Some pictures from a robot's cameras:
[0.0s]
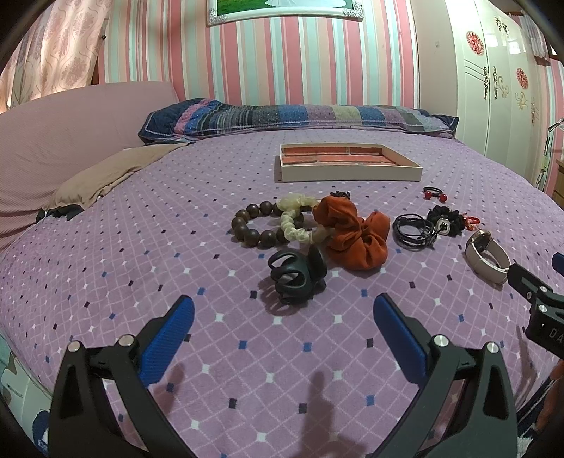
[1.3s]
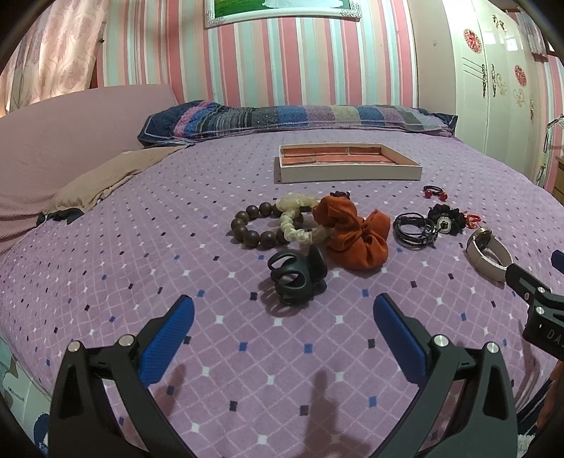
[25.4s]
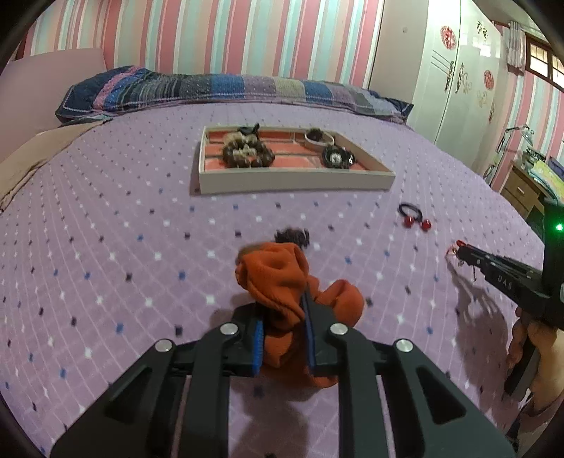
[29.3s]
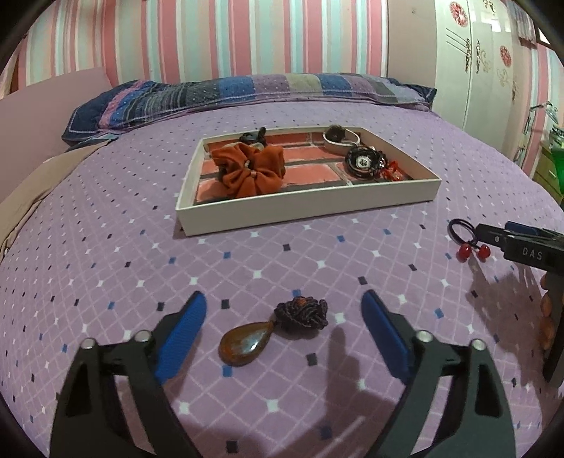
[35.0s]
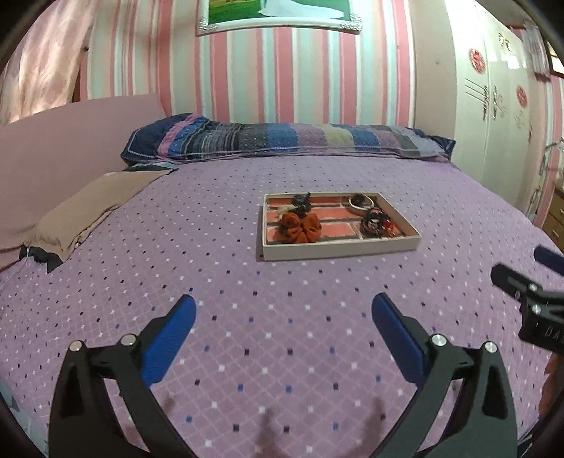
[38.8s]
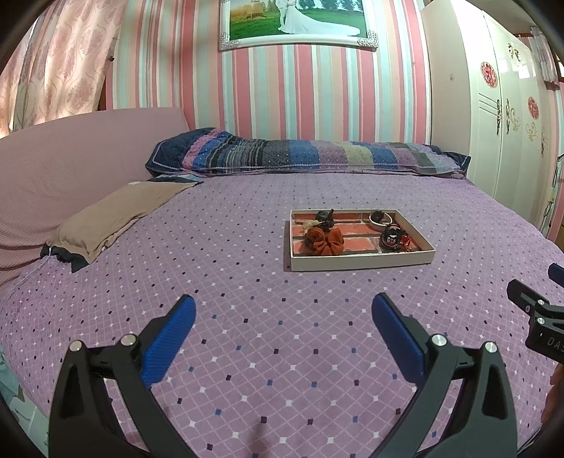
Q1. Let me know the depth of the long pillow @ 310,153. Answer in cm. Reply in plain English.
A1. The camera is separated from the long pillow @ 310,153 by 118.9 cm.

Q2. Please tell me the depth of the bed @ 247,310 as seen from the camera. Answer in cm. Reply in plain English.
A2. The depth of the bed @ 247,310 is 33.5 cm.

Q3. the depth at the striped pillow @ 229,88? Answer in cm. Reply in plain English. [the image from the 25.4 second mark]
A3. The striped pillow @ 229,88 appears at a camera distance of 88.0 cm.

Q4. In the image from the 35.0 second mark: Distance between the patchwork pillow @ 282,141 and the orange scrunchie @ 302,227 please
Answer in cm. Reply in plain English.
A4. The direct distance between the patchwork pillow @ 282,141 and the orange scrunchie @ 302,227 works out to 84.5 cm.

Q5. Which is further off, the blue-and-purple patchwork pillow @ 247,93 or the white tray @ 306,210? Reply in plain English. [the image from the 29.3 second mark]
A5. Out of the blue-and-purple patchwork pillow @ 247,93 and the white tray @ 306,210, the one further from the camera is the blue-and-purple patchwork pillow.

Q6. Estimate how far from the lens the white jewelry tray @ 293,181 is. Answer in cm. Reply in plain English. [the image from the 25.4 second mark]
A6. The camera sees the white jewelry tray @ 293,181 at a depth of 30.1 cm.

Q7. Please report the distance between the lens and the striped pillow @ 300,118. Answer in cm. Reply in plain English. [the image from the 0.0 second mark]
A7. The range from the camera to the striped pillow @ 300,118 is 113.9 cm.

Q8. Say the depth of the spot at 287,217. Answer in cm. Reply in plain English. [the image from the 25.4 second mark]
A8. The distance from the camera to the spot at 287,217 is 26.0 cm.

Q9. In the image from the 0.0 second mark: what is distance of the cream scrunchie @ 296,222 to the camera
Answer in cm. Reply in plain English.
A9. Seen from the camera, the cream scrunchie @ 296,222 lies at a depth of 26.6 cm.

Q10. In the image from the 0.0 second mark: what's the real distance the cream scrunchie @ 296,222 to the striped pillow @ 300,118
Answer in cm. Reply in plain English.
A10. The actual distance between the cream scrunchie @ 296,222 and the striped pillow @ 300,118 is close to 108.7 cm.

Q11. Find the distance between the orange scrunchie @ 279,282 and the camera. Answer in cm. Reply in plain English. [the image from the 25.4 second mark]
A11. The range from the camera to the orange scrunchie @ 279,282 is 9.2 cm.

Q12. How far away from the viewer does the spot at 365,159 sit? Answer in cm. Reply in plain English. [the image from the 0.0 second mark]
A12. The z-distance from the camera to the spot at 365,159 is 57.3 cm.

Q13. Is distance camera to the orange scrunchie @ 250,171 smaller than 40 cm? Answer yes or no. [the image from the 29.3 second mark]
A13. yes

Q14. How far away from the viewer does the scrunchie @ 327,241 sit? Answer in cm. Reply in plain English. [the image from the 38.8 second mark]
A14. The scrunchie @ 327,241 sits 46.3 cm from the camera.

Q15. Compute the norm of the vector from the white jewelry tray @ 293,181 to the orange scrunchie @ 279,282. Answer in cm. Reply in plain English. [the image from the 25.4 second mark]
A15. As the crow flies, the white jewelry tray @ 293,181 to the orange scrunchie @ 279,282 is 22.8 cm.

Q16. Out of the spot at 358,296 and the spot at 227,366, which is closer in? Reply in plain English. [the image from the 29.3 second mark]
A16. Checking the spot at 358,296 against the spot at 227,366, the one with less depth is the spot at 227,366.

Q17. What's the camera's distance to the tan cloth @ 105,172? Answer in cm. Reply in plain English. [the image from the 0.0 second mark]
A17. The depth of the tan cloth @ 105,172 is 60.6 cm.

